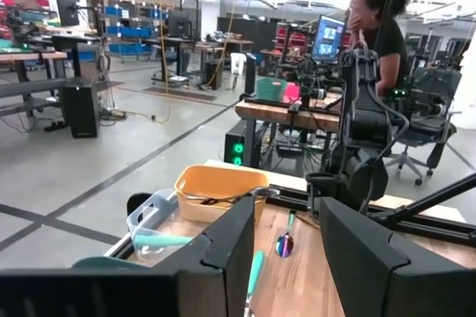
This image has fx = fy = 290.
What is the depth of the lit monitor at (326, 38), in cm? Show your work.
Physical size ≈ 23.5 cm
Endpoints: (316, 36), (339, 42)
Size in pixels = √((339 − 316)² + (42 − 36)²) = 24 px
Distance from the camera = focal length × physical size / size in pixels = 290 × 23.5 / 24 = 284.0 cm
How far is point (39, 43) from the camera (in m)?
3.308
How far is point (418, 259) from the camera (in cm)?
6.1
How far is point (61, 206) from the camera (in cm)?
201.8
